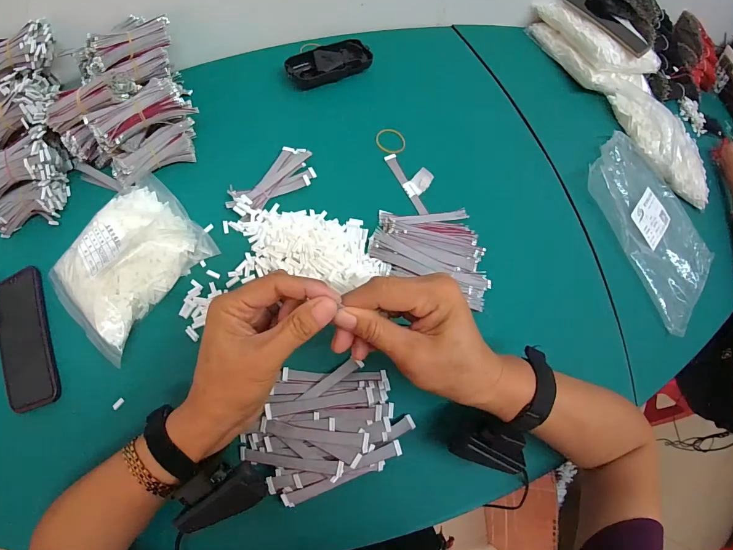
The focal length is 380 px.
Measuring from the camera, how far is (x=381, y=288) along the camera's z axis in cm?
23.5

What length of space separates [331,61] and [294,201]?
20.8 centimetres

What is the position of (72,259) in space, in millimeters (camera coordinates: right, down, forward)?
(-279, -14, 284)

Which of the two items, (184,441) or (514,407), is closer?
(184,441)

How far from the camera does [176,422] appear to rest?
0.21 meters

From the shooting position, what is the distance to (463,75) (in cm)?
46.8

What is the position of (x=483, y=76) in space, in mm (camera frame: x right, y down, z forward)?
(185, -274, 473)

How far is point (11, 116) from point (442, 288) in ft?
1.46

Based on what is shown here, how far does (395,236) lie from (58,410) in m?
0.38

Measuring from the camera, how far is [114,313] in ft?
0.89

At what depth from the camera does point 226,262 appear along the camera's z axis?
1.115 feet

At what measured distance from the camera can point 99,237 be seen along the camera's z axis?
11.59 inches

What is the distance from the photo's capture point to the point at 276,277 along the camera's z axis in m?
0.23

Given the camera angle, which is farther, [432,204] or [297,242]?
[432,204]

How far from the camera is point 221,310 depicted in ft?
0.74

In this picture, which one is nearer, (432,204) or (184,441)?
(184,441)

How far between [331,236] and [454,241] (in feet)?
0.40

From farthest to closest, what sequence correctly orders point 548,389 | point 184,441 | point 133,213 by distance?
point 133,213 > point 548,389 > point 184,441

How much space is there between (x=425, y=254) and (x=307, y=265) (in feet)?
0.37

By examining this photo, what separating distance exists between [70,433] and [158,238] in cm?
21.3

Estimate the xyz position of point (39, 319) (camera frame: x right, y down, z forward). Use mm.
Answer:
(-334, 51, 282)

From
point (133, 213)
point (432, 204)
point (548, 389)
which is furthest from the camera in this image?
point (432, 204)

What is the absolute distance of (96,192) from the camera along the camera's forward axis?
35.7 cm
